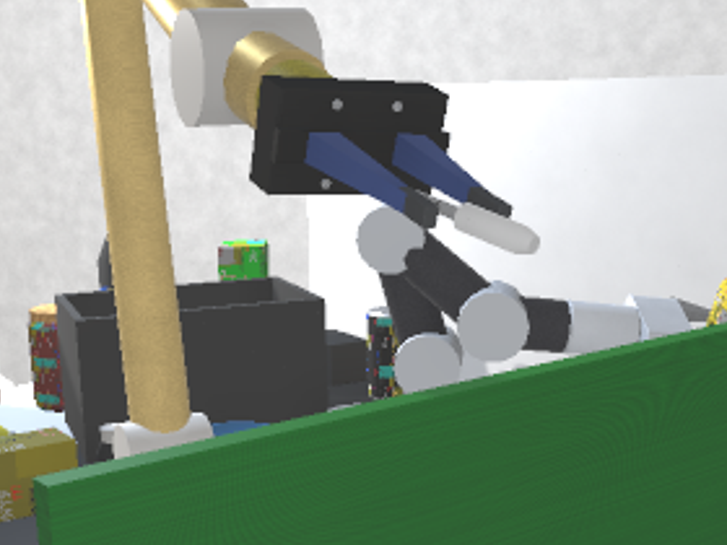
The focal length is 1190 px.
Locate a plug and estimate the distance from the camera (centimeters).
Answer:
(489, 227), 51.2 centimeters

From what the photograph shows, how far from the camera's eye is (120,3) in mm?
1037

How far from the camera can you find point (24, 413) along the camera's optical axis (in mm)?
1589

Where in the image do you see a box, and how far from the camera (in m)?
(3, 473), 1.170 m

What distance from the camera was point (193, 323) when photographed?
1.387 meters

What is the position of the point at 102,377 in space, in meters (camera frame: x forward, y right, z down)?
(1.356, -0.301, 0.121)

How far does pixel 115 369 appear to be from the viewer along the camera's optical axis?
4.464 feet

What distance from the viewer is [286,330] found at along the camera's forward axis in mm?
1430

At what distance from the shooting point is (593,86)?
1.481m

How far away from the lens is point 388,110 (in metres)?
0.615

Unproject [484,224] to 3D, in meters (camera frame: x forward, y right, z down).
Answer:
(0.513, 0.051, -0.020)

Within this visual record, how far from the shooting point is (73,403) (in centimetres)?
142.9
